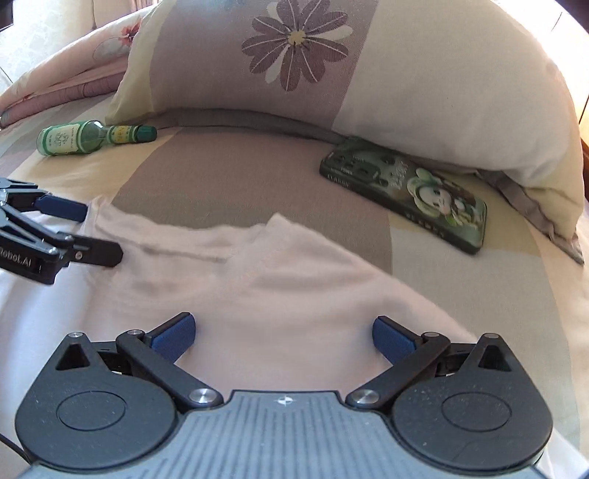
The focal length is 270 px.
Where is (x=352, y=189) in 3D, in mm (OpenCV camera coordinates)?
(57, -54, 223)

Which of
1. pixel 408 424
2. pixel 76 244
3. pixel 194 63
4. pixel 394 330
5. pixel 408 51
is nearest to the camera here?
pixel 408 424

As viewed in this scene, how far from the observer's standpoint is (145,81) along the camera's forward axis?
262 millimetres

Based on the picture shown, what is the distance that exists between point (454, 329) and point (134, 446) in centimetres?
15.6

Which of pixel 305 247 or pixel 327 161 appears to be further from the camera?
pixel 327 161

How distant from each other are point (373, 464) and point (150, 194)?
244 mm

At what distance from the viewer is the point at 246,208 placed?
0.675 ft

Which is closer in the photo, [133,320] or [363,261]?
[133,320]

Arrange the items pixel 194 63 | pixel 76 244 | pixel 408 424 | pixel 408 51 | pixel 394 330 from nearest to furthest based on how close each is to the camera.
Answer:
1. pixel 408 424
2. pixel 394 330
3. pixel 76 244
4. pixel 408 51
5. pixel 194 63

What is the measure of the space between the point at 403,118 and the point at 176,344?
9.96 inches

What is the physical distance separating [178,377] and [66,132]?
409 millimetres

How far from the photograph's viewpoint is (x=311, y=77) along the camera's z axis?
21.7cm

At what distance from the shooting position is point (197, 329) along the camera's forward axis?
0.461 feet

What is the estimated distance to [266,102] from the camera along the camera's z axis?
0.837 feet

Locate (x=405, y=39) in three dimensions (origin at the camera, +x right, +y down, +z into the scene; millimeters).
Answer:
(110, -193, 173)

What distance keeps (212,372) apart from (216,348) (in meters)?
0.01

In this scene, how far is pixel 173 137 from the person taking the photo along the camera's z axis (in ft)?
0.95

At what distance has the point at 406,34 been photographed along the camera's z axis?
0.17 meters

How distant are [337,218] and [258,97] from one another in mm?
159

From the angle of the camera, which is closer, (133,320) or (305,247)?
(133,320)

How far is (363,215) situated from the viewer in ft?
0.67

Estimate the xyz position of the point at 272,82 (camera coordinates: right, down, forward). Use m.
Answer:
(-0.012, -0.168, 0.232)

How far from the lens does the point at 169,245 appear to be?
0.18m
